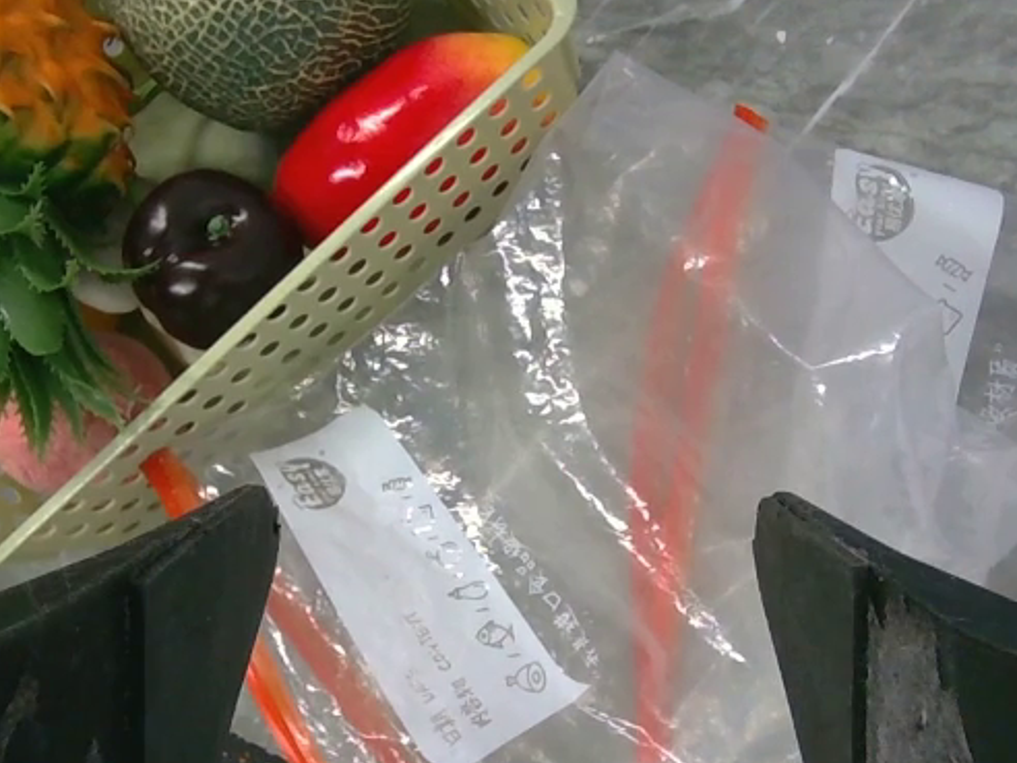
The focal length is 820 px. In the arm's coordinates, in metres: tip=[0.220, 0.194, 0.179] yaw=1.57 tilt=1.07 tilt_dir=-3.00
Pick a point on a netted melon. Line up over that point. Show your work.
Netted melon: at (251, 15)
Spot straight below the gripper: (642, 521)
Offset right in the picture ~ -0.118 m
Offset up in the picture ~ 0.168 m
Picture right, in the arm's axes = (cos(yaw), sin(yaw)) = (cos(1.57), sin(1.57)) = (0.001, 1.000)
Picture up, in the arm's axes = (-sin(yaw), cos(yaw)) = (-1.000, 0.001)
Move = offset right * picture right + offset up * picture up = -0.118 * (0.001, 1.000) + 0.168 * (-1.000, 0.001) = (-0.168, -0.118) m
New position = tip + move = (0.220, 0.194) + (-0.168, -0.118) = (0.052, 0.076) m
Distance to move = sqrt((-0.168)**2 + (-0.118)**2) = 0.205 m
Lined up before moving (within 0.02 m)? 0.205 >= 0.02, so no
